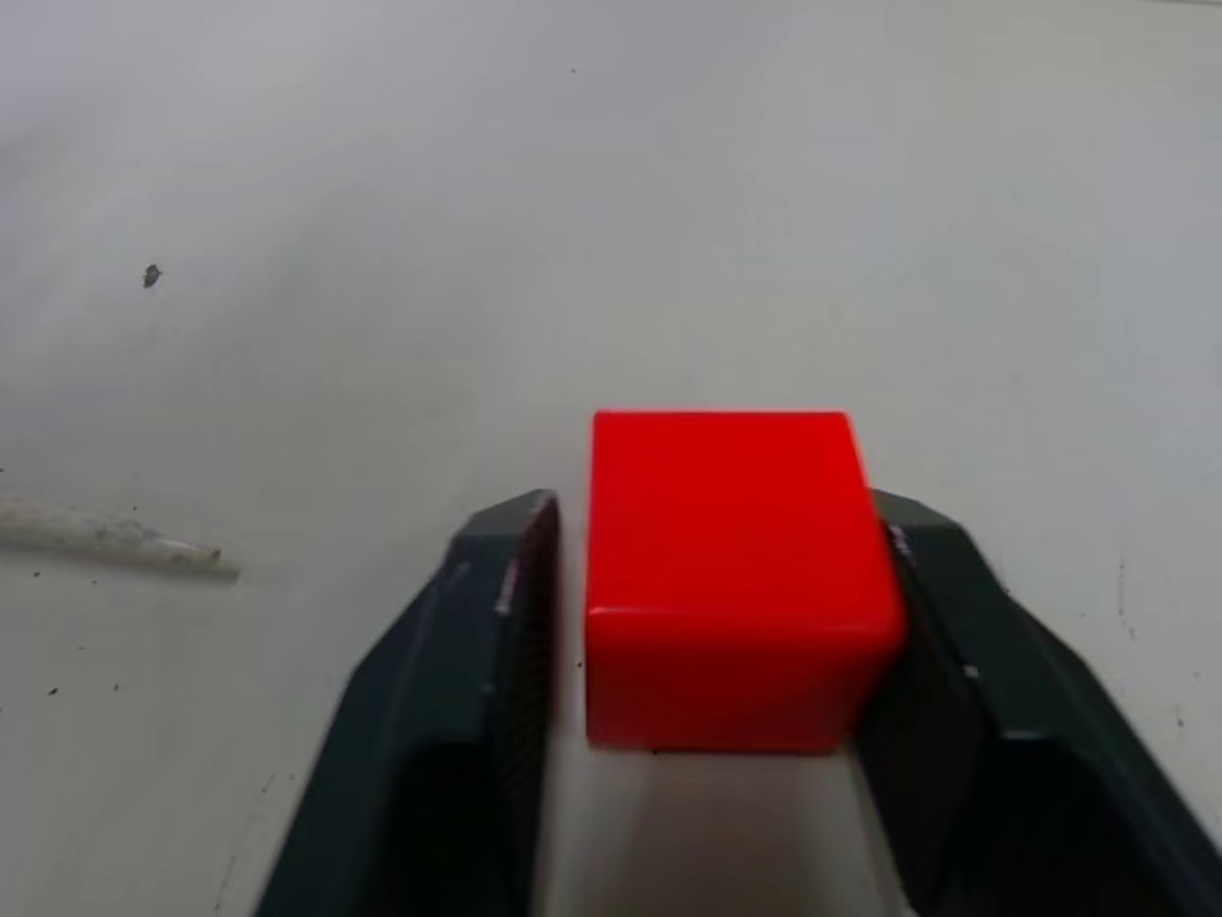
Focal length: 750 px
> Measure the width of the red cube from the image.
2.9 cm
